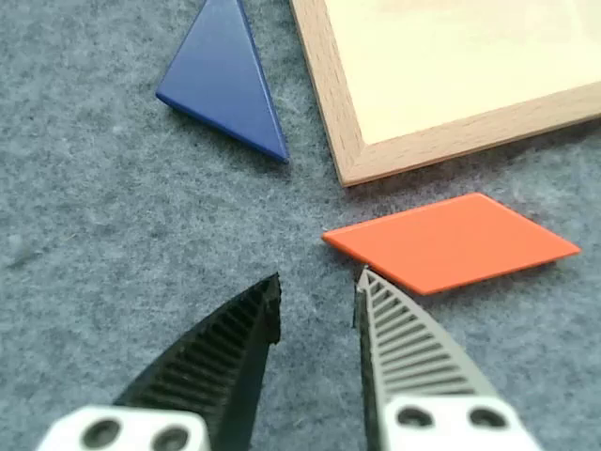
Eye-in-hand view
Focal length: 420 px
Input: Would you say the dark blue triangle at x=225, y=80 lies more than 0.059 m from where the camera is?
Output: Yes.
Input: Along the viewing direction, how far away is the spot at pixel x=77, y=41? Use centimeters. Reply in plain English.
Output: The distance between the lens and the spot at pixel x=77, y=41 is 14.2 cm.
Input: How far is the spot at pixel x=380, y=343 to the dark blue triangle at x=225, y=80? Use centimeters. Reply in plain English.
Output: The segment joining the spot at pixel x=380, y=343 and the dark blue triangle at x=225, y=80 has a length of 8.9 cm.
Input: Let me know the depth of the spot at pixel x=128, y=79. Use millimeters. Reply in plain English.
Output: The camera sees the spot at pixel x=128, y=79 at a depth of 141 mm.
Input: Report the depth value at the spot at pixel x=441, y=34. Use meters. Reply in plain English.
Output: Along the camera's viewing axis, the spot at pixel x=441, y=34 is 0.136 m out.
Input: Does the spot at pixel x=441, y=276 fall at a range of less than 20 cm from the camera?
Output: Yes.
